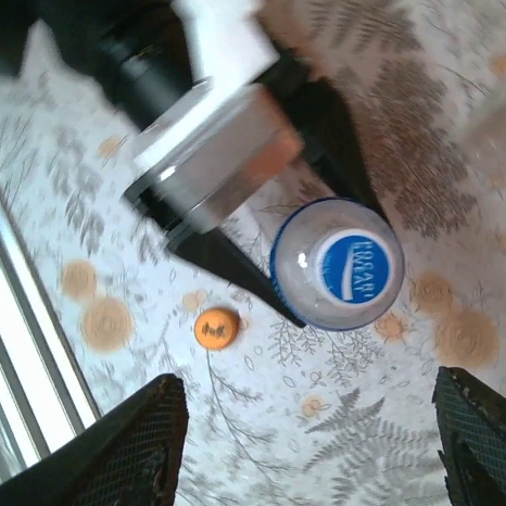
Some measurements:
> Which direction should the Pocari Sweat bottle located at [336, 258] be pushed, away from the camera or toward the camera, so it ends up the same distance from the lens as the orange cap located at [217, 324]?
A. toward the camera B. away from the camera
B
> Which should a helper touch first if told to work through the objects from right to left in this photo, the orange cap located at [217, 324] or the Pocari Sweat bottle located at [336, 258]?
A. the Pocari Sweat bottle B. the orange cap
A
> With only leftward moves allowed in the camera's view, which of the orange cap located at [217, 324] or the Pocari Sweat bottle located at [336, 258] should be moved to close the gap between them?
A. the Pocari Sweat bottle B. the orange cap
A
> Is `depth(the Pocari Sweat bottle located at [336, 258]) - depth(the orange cap located at [217, 324])` positive or negative?
A. negative B. positive
A
